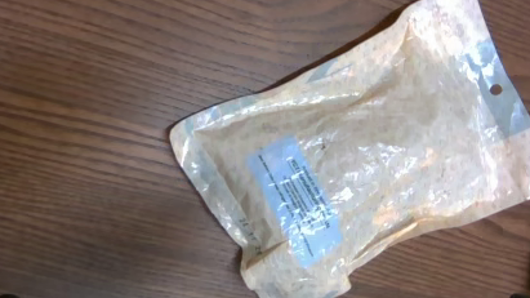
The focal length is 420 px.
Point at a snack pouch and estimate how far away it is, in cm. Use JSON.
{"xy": [356, 159], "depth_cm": 26.1}
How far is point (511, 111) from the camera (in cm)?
28.9
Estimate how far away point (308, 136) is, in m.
0.260
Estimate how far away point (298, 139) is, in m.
0.259
